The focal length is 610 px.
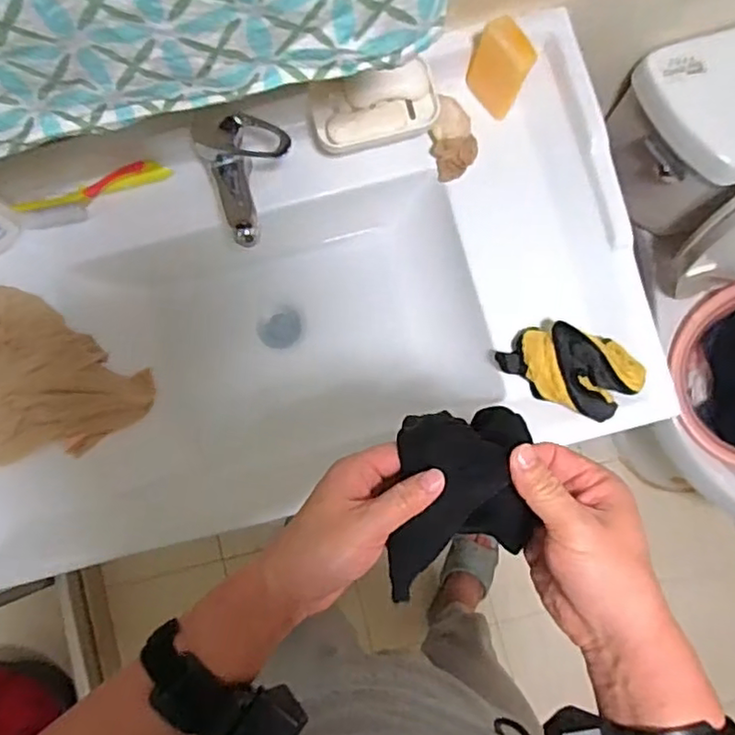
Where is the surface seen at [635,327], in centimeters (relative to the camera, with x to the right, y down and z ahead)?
(28.5, -4.1, 68.3)

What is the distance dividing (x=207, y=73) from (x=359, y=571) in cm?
32.7

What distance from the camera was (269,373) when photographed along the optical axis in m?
0.832

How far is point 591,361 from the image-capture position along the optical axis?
0.638 m

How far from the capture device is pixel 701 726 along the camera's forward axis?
0.339 meters

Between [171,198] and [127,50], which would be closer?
[127,50]

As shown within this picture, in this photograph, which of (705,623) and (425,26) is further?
(705,623)

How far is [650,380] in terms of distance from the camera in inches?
26.32

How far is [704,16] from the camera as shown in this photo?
2.702 ft

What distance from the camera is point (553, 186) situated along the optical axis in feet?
2.370

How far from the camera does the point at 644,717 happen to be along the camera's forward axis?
345 mm

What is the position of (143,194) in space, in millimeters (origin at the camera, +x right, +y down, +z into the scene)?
(-268, -205, 726)

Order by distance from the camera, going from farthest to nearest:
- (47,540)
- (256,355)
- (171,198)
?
(256,355)
(171,198)
(47,540)

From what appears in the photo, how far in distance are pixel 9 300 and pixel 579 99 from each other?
668mm

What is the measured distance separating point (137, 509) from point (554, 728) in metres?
0.525

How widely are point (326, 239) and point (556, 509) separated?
53.3 cm

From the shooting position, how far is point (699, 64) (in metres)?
0.852

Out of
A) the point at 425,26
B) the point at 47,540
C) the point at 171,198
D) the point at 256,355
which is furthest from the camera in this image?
the point at 256,355

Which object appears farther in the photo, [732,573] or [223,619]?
[732,573]

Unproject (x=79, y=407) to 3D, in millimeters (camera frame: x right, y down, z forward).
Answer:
(-333, 46, 684)

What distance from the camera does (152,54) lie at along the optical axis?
367 mm

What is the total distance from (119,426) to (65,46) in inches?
18.14

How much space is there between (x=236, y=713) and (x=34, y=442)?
445mm
